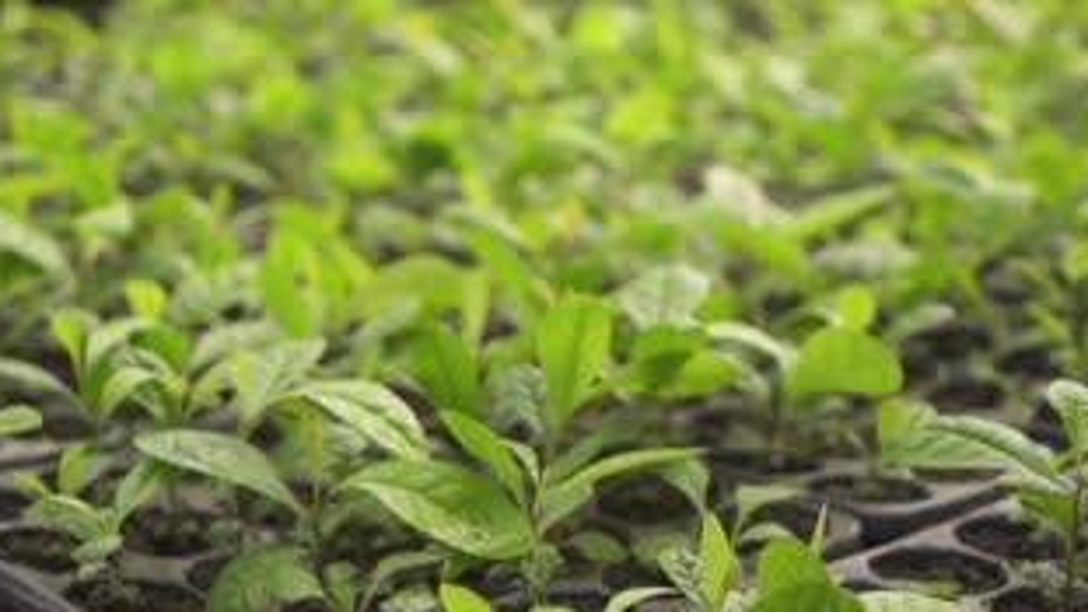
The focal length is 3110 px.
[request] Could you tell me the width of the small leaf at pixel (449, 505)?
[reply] 2.2 centimeters
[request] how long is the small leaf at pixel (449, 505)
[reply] 5.4 centimeters
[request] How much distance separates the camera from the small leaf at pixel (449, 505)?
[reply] 92.4 centimeters
